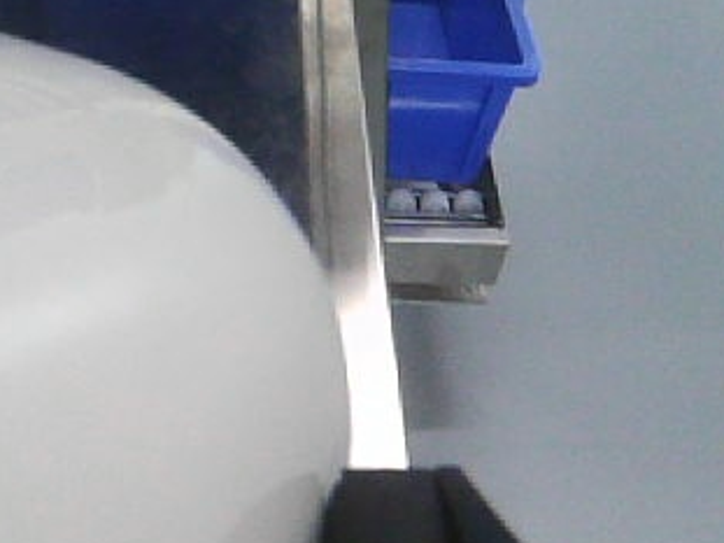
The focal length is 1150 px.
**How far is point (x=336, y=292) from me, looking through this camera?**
Seen from the camera, point (x=336, y=292) lies at a depth of 13.0 inches.

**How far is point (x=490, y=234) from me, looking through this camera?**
Seen from the camera, point (x=490, y=234) lies at a depth of 43.5 inches.

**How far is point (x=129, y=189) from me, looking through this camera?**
Seen from the camera, point (x=129, y=189) lies at a depth of 3.8 inches.

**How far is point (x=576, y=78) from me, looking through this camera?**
Seen from the camera, point (x=576, y=78) lies at a depth of 59.8 inches.

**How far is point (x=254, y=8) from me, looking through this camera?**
Seen from the camera, point (x=254, y=8) lies at a depth of 17.7 inches.

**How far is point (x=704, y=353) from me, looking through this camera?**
Seen from the camera, point (x=704, y=353) lies at a depth of 49.5 inches.

